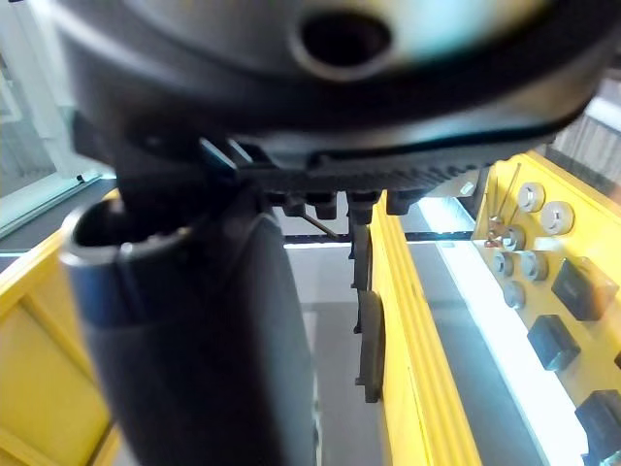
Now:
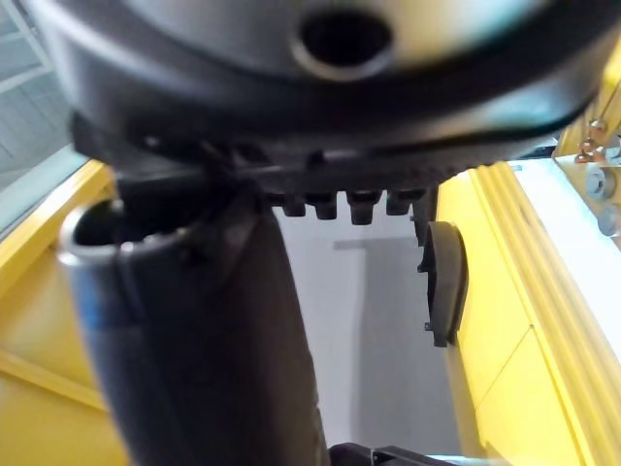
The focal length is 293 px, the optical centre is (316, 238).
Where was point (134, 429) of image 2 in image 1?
on the gripper
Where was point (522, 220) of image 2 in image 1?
[410, 295]
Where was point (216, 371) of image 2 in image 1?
on the gripper
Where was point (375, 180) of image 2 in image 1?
on the gripper
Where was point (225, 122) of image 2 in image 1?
on the gripper
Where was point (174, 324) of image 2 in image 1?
on the gripper
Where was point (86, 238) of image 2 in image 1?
on the gripper
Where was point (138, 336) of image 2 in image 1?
on the gripper
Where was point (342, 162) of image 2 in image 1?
on the gripper
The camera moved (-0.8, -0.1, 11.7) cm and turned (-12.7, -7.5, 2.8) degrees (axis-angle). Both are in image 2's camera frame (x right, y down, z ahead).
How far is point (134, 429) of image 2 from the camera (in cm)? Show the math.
Same point in image 1: it moves with the camera, so can't triangulate
Depth ≈ 5.3 cm
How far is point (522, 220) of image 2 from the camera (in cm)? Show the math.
Same point in image 1: (410, 295)
Lens distortion: small
Without the rotation = (410, 295) rotated by (12.7, 7.5, -2.8) degrees = (454, 225)
Shift in x = 454 − 522 = -68 px
Pixels from centre = 454 − 316 = 138 px
Depth = (focal length × move right − pixels from centre × move ahead) / shift = (293 × (-0.8) − 138 × 11.7) / (-68) = (-234.4 − 1614.6) / (-68) = -1849 / (-68) = 27.2 cm
